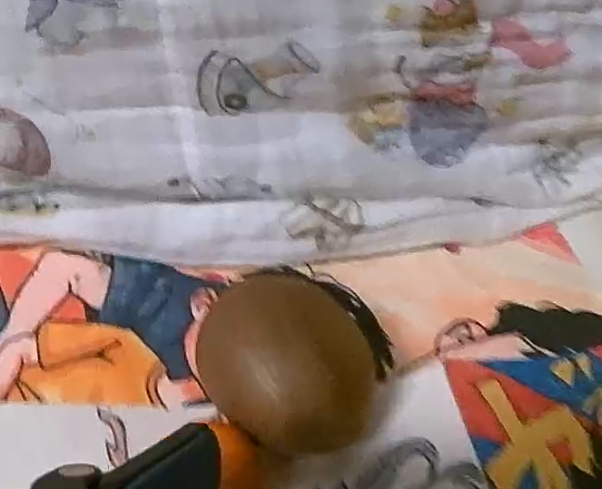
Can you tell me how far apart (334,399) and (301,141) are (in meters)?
0.109

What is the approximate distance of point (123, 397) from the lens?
9.25 inches

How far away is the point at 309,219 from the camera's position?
0.920 ft

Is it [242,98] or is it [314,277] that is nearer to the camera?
[242,98]

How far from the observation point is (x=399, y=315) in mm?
276

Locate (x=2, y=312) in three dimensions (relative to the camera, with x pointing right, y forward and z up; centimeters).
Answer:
(-12.1, 25.0, -2.6)

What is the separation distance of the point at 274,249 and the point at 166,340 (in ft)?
0.195

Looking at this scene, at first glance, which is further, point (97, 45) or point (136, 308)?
point (136, 308)

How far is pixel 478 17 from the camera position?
25.1 centimetres

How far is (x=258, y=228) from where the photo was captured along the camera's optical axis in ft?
0.911

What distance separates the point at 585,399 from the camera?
9.28 inches

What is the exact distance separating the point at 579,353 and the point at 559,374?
0.017 m

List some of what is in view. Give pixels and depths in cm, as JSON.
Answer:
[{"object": "brown kiwi", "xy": [284, 360], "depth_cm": 20.6}]

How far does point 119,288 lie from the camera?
0.265m

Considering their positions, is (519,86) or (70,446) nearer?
(70,446)

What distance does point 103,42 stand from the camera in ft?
0.759

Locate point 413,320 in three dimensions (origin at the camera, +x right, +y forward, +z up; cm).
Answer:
(4.6, 27.4, -3.2)

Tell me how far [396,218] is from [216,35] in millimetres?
112
